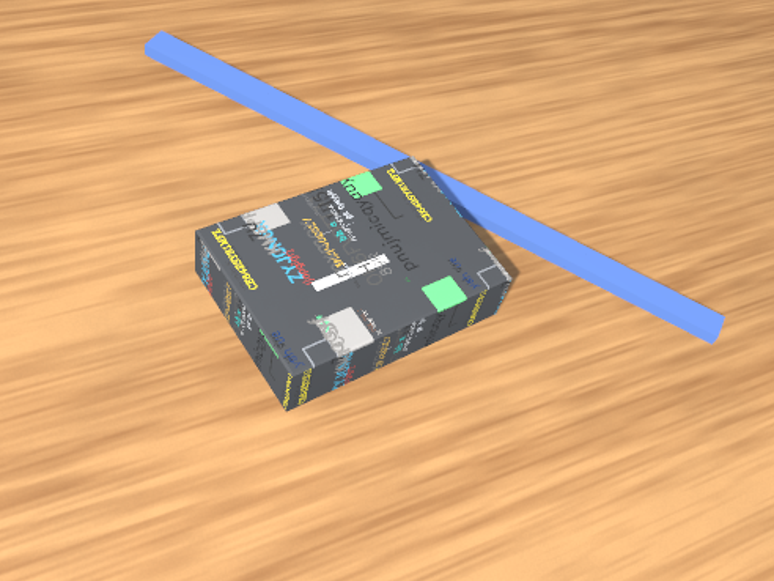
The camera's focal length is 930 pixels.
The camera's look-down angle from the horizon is 52 deg.
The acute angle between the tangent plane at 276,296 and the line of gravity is 90 deg.
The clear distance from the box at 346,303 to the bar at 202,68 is 0.5 centimetres.
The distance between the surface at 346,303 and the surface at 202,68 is 14.3 centimetres.
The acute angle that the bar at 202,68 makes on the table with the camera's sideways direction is 27 deg.
